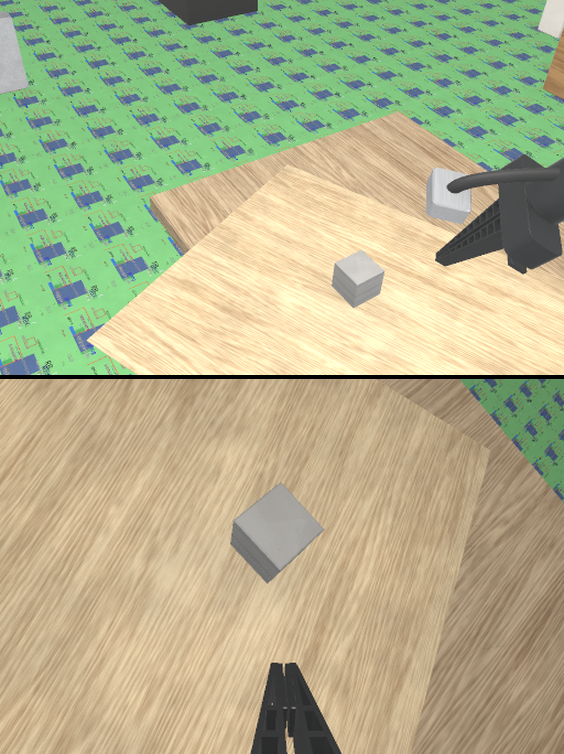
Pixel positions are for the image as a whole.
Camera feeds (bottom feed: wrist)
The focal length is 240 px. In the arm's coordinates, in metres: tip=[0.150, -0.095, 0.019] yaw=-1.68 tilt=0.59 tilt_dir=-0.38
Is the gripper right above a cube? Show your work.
Cube: pixel (273, 531)
Spot straight below the gripper: (254, 657)
Gap right in the image ~ 0.005 m
Gap up in the image ~ 0.088 m
Image right, in the arm's axes = (cos(yaw), sin(yaw)) = (cos(-1.68), sin(-1.68)) = (-0.109, -0.994)
Image up, in the arm's axes = (-sin(yaw), cos(yaw)) = (0.994, -0.109)
Move = gap right * image right + gap up * image up = 0.005 * (-0.109, -0.994) + 0.088 * (0.994, -0.109) = (0.087, -0.015) m
New position = tip + move = (0.150, -0.095) + (0.087, -0.015) = (0.237, -0.110) m
Distance to move = sqrt(0.087**2 + (-0.015)**2) = 0.088 m
Lined up (within 0.02 m)? 0.088 >= 0.02, so no
